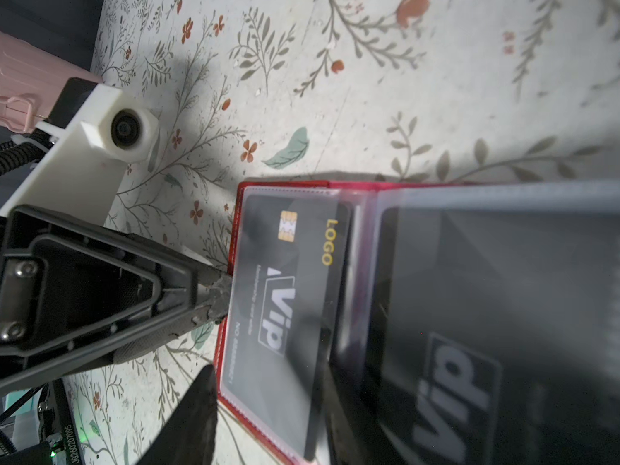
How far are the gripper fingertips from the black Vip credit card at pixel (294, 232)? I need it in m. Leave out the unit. 0.051
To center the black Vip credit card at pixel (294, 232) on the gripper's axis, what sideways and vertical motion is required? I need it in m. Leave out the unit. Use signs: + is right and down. [0.007, -0.035]
